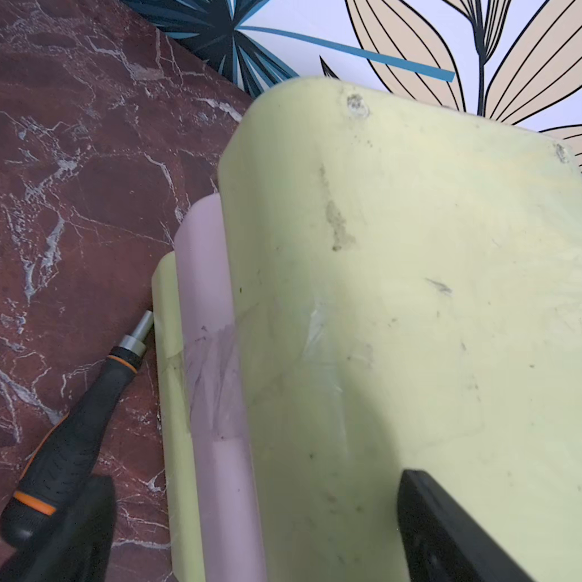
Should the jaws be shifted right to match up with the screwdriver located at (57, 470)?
no
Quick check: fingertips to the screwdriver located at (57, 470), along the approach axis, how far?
92 millimetres along the approach axis.
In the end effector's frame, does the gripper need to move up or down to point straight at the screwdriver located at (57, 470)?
It's down in the gripper's frame.
